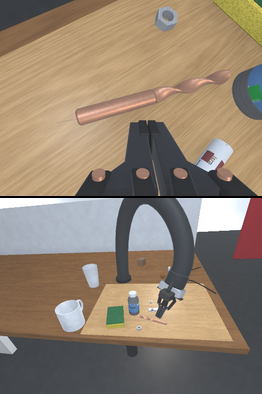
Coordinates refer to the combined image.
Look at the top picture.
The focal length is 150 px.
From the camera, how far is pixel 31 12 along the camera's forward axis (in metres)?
0.830

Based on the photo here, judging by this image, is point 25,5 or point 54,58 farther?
point 25,5

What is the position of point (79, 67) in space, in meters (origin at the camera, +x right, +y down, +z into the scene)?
(-0.038, -0.022, 0.112)

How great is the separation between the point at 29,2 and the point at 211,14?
103.3 centimetres

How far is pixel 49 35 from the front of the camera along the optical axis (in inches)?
4.45

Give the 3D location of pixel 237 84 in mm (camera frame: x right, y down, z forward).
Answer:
(88, -11, 127)

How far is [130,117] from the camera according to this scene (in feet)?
0.366

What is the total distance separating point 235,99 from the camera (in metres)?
0.128

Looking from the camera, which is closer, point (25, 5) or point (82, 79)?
point (82, 79)

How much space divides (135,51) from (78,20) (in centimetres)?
5.0

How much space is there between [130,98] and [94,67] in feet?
0.122

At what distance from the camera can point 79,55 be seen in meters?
0.114

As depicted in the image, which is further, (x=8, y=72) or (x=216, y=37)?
(x=216, y=37)

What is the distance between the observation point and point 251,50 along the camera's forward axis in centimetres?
14.4

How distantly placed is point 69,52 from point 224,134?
13.4 centimetres

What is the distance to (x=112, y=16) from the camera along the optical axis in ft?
0.411

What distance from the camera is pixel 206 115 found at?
123 millimetres

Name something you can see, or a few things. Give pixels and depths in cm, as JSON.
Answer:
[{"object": "nut", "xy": [168, 15], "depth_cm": 13.1}, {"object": "battery", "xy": [214, 155], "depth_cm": 10.3}]
